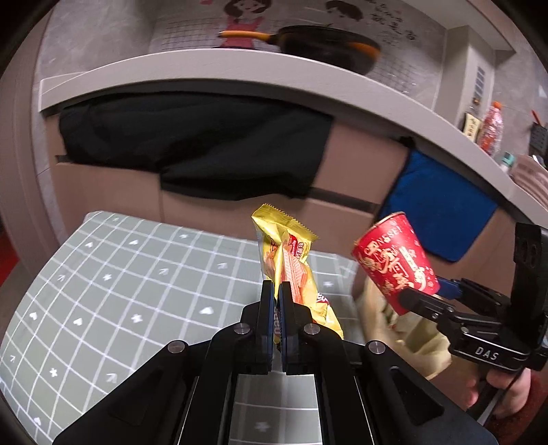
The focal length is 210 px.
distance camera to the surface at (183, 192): 15 in
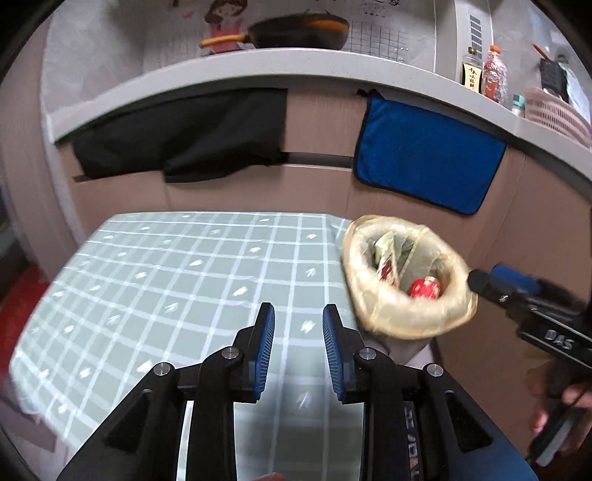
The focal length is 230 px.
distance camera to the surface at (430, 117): 13 in
